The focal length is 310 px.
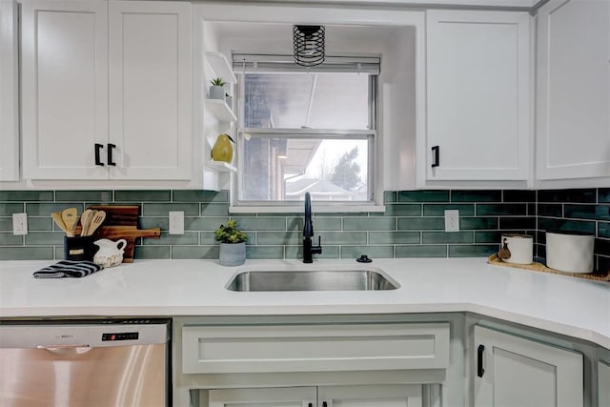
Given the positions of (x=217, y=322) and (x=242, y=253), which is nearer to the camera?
(x=217, y=322)

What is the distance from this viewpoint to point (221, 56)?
1461 millimetres

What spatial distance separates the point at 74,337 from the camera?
40.5 inches

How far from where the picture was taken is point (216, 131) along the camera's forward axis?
5.57ft

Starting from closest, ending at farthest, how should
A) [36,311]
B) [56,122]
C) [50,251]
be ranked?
1. [36,311]
2. [56,122]
3. [50,251]

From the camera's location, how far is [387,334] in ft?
3.54

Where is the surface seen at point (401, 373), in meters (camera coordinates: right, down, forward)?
(0.35, 0.61, 1.10)

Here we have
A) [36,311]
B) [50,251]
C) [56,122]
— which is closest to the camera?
[36,311]

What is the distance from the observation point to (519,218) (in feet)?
5.89

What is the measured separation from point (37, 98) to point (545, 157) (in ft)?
7.52

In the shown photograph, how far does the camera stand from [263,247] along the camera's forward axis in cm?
175

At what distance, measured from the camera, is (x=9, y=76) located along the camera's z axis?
1346mm

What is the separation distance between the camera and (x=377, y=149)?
187 centimetres

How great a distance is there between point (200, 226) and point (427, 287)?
120 centimetres

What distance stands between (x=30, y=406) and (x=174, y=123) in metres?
1.14

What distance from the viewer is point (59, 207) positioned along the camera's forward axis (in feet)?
5.53

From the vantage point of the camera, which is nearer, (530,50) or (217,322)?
(217,322)

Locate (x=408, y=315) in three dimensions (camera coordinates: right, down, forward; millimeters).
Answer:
(367, 400, 1096)

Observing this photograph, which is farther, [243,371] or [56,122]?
[56,122]

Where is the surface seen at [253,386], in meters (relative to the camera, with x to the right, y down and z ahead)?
(-0.18, 0.64, 1.08)

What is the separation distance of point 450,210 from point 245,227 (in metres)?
1.19

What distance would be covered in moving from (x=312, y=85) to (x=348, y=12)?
0.48 metres

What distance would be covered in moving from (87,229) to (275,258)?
0.98m
